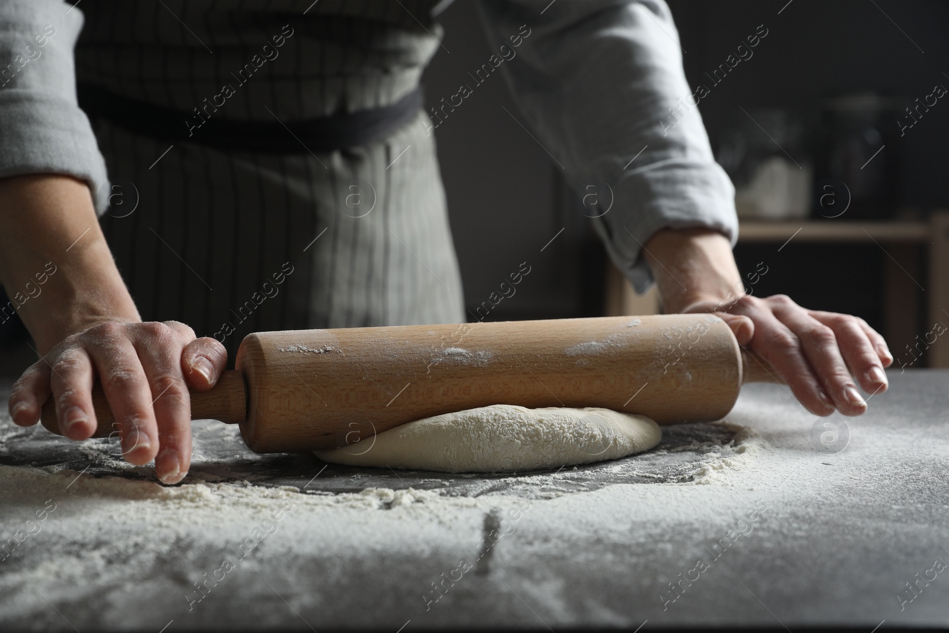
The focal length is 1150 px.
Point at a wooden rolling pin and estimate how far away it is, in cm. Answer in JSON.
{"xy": [463, 377], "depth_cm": 60.1}
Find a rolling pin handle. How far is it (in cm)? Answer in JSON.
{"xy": [201, 405], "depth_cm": 57.2}
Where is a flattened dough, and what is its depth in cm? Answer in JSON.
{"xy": [503, 441], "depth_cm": 57.5}
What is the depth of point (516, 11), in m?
0.863
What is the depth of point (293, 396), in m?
0.572
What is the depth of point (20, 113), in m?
0.614
